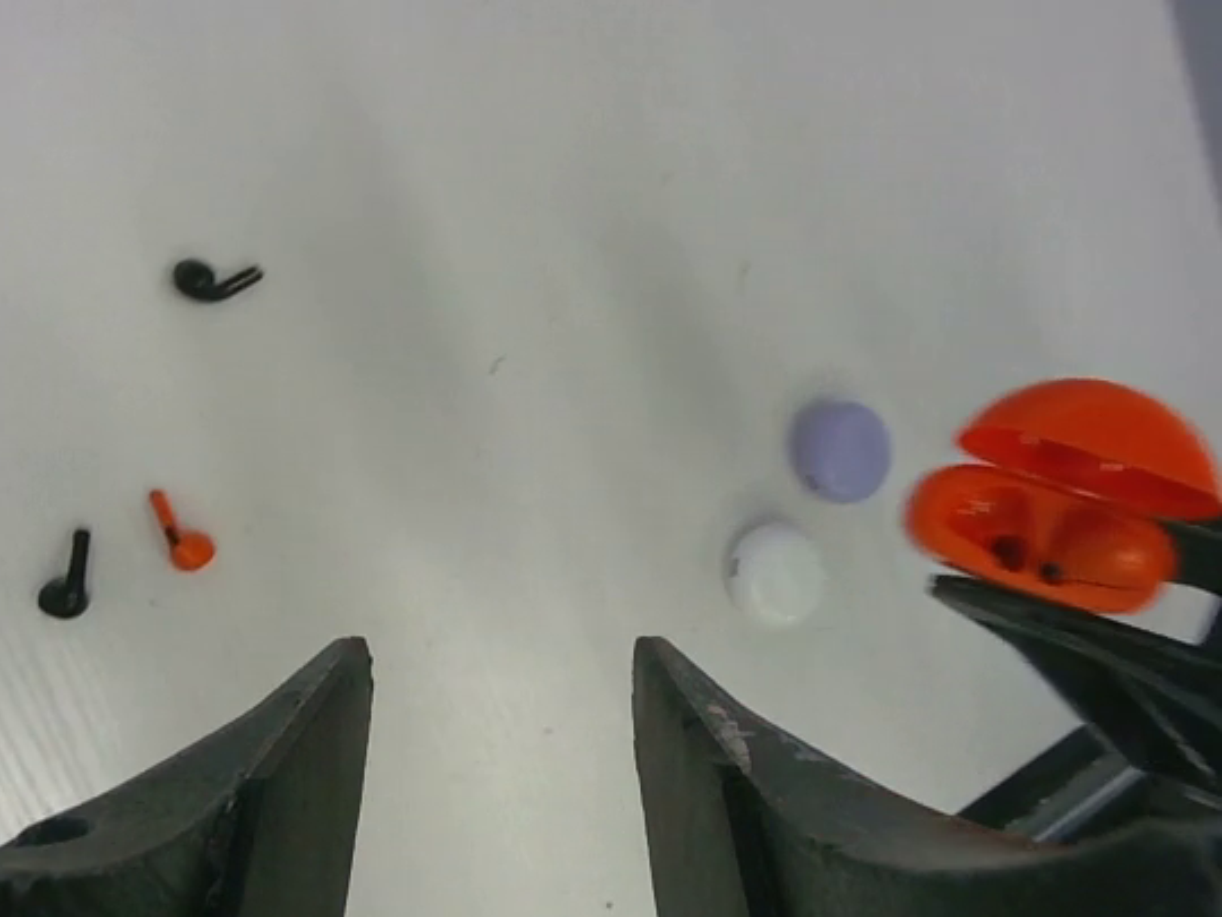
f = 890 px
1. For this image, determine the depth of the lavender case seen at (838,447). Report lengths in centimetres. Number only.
42.4
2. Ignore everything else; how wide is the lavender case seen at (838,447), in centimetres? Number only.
5.0
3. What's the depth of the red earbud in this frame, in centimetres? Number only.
32.2
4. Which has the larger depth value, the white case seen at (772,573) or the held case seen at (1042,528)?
white case
